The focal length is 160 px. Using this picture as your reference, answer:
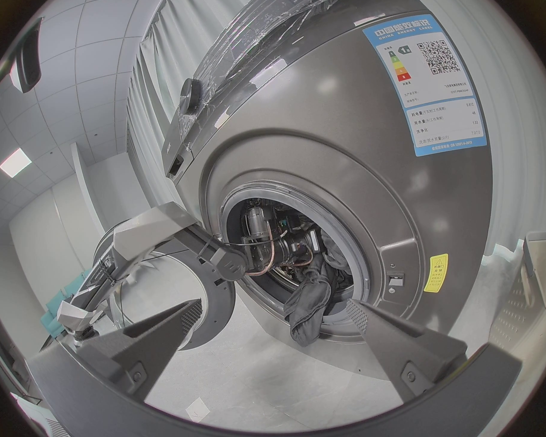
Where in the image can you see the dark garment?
[310,298]

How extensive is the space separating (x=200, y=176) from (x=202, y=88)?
0.164m

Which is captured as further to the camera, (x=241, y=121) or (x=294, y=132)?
(x=241, y=121)

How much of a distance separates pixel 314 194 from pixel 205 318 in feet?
1.497

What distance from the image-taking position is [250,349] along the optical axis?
1.846ft

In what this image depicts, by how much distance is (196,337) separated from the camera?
14.89 inches

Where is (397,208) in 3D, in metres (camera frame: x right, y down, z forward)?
(0.114, -0.009, 0.118)

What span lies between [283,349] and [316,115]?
2.444 ft

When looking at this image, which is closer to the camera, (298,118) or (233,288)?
(298,118)

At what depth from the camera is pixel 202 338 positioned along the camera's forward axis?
1.277 ft

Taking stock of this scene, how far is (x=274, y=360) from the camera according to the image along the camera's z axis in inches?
18.87

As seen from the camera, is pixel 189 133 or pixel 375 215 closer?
pixel 375 215

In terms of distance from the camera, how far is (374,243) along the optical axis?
0.502 ft

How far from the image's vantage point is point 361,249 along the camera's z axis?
16.5 cm

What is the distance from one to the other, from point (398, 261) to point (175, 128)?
438mm

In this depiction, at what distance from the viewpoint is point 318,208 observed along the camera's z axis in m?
0.172

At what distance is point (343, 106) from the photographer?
4.12 inches

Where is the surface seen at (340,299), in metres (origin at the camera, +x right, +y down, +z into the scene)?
(0.147, 0.173, 0.294)
